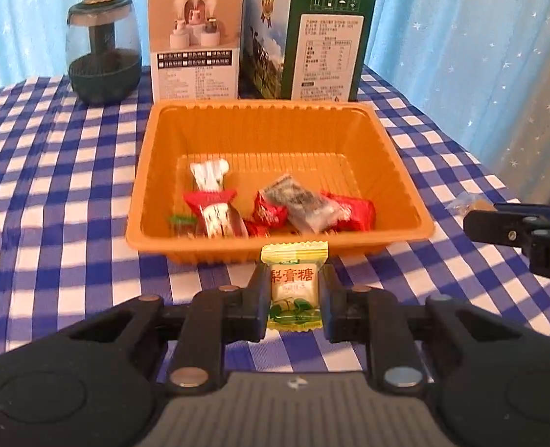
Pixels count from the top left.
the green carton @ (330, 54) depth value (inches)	17.7
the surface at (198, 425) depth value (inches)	2.0
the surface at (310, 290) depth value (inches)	5.7
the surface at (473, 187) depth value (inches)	18.2
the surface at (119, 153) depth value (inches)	17.4
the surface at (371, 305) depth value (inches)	3.6
